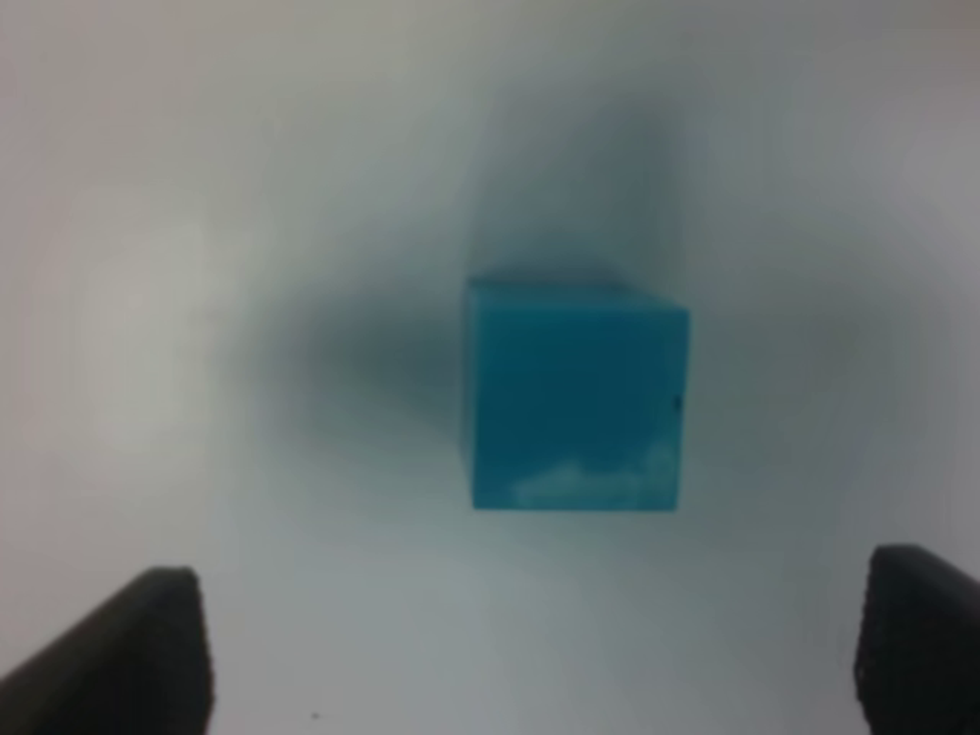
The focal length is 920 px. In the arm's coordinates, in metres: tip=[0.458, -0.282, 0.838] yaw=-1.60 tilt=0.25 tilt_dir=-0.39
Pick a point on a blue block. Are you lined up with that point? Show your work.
Blue block: at (576, 368)
Where the gripper would land: (487, 496)
Offset right in the picture ≈ 0.016 m
Offset up in the picture ≈ 0.022 m
Picture right, in the arm's axes = (cos(yaw), sin(yaw)) = (cos(-1.60), sin(-1.60)) = (-0.029, -1.000)
Picture up, in the arm's axes = (-sin(yaw), cos(yaw)) = (1.000, -0.029)
Move = offset right * picture right + offset up * picture up = 0.016 * (-0.029, -1.000) + 0.022 * (1.000, -0.029) = (0.022, -0.017) m
Target = tip + move = (0.458, -0.282) + (0.022, -0.017) = (0.480, -0.299) m
Length of the move = sqrt(0.022^2 + (-0.017)^2) = 0.028 m
Lined up (within 0.02 m)? 0.028 >= 0.02, so no
